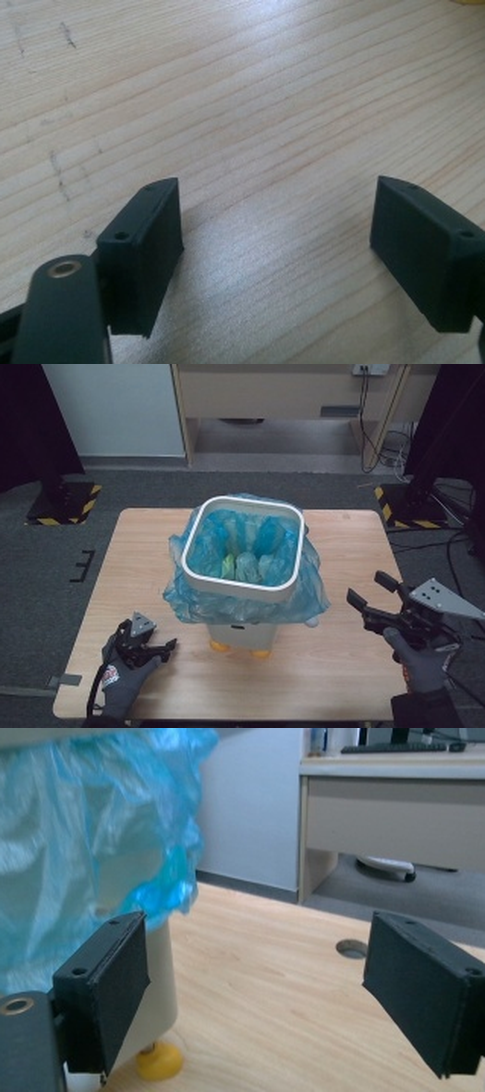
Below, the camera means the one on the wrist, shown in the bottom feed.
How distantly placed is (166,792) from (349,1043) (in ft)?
1.020

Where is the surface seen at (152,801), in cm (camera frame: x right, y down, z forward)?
(-4.5, -5.4, 16.0)

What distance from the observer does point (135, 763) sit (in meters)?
0.158

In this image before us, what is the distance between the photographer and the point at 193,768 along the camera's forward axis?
19.3 cm

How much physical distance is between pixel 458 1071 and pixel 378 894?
74.99 inches

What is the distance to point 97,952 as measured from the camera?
0.074m

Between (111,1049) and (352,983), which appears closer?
(111,1049)

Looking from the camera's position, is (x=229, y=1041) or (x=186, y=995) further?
(x=186, y=995)

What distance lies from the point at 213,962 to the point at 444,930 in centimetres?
141.3

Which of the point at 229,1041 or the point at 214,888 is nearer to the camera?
the point at 229,1041

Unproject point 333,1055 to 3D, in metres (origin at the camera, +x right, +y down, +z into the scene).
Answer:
(0.093, 0.147, 0.339)

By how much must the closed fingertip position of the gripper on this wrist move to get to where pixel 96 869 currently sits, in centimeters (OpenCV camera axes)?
(-7.9, -2.7, 5.3)

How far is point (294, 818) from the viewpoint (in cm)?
160.0

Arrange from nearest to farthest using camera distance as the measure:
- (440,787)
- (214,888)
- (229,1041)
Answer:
1. (229,1041)
2. (214,888)
3. (440,787)

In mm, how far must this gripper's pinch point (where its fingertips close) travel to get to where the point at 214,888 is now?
587

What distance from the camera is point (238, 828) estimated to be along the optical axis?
5.888 ft

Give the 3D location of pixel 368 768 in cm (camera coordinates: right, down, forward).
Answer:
(50.6, -56.8, 133.5)

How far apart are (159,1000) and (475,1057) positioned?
0.737ft

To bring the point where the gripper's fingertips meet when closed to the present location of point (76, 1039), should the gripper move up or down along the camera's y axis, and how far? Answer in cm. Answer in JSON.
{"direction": "down", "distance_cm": 2.1}

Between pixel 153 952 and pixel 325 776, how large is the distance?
4.697ft

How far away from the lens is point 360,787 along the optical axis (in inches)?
55.18

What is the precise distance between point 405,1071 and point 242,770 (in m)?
1.558

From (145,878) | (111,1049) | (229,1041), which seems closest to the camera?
(111,1049)

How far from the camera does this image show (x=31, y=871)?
150 millimetres

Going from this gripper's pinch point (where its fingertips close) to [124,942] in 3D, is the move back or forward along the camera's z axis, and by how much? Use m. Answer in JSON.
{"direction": "back", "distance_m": 0.032}

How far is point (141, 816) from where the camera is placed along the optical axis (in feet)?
0.529

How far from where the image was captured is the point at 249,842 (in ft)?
5.909
